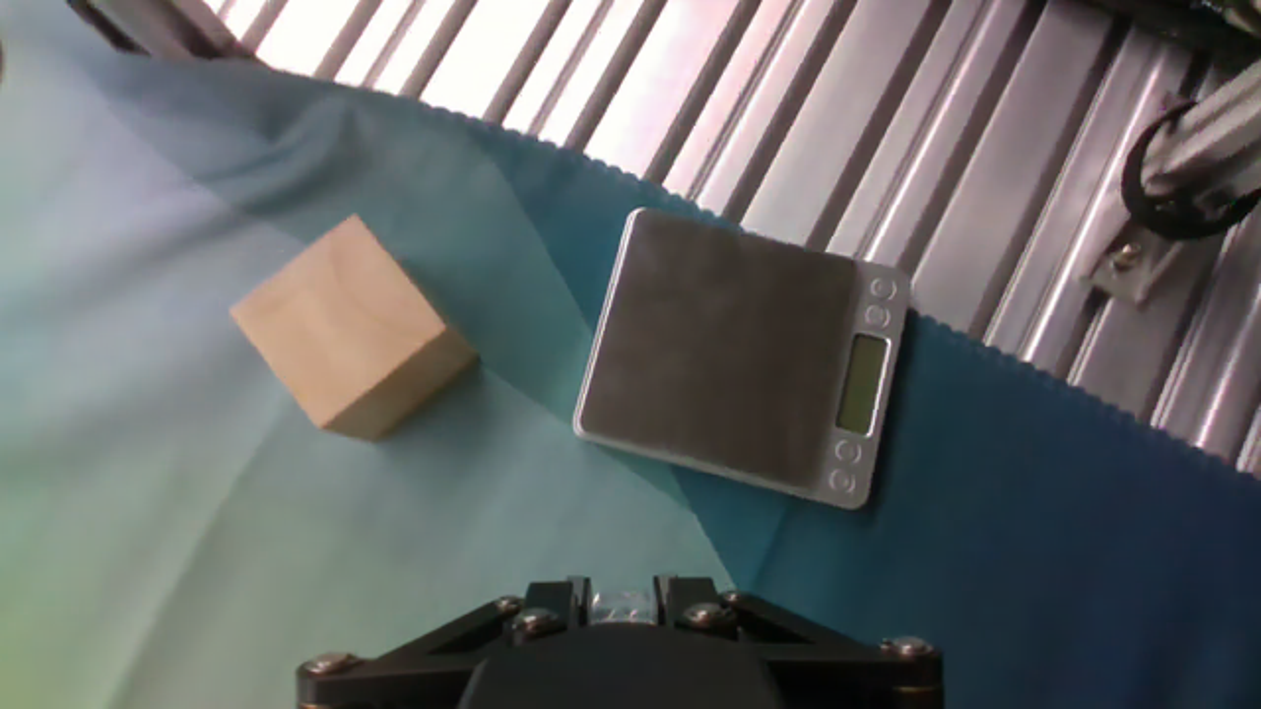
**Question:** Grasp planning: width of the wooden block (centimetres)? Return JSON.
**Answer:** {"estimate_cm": 6.0}

